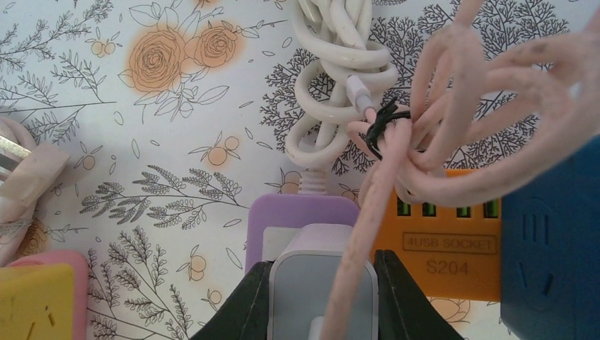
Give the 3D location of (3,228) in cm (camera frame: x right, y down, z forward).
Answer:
(-17.7, 3.3, 17.9)

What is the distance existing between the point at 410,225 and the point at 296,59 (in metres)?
0.109

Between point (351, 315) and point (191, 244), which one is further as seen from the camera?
point (191, 244)

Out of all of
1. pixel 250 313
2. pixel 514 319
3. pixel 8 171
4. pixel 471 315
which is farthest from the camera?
pixel 8 171

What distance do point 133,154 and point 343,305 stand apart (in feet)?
0.533

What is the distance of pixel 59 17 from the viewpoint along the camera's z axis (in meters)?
0.212

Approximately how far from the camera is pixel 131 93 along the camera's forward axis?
0.626ft

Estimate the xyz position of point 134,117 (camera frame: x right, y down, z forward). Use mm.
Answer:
(-104, -35, 188)

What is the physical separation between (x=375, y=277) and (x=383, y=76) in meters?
0.087

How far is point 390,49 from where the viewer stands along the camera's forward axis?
160 millimetres

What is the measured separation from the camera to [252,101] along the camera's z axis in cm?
17.3

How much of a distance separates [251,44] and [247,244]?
0.116 meters

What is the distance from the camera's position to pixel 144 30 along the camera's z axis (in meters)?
0.195

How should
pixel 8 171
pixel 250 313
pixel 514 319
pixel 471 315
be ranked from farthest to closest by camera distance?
pixel 8 171
pixel 471 315
pixel 514 319
pixel 250 313

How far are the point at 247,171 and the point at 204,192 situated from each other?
0.093ft

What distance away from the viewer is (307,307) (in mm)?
81

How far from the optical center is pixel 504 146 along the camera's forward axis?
0.469 feet

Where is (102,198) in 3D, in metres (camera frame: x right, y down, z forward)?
(-0.122, 0.016, 0.185)

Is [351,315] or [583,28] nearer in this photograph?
[351,315]

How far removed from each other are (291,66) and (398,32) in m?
0.060

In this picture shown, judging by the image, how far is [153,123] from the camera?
0.185 m

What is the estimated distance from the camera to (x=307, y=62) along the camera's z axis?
16.8 centimetres

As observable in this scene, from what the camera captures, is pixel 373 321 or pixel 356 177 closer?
pixel 373 321
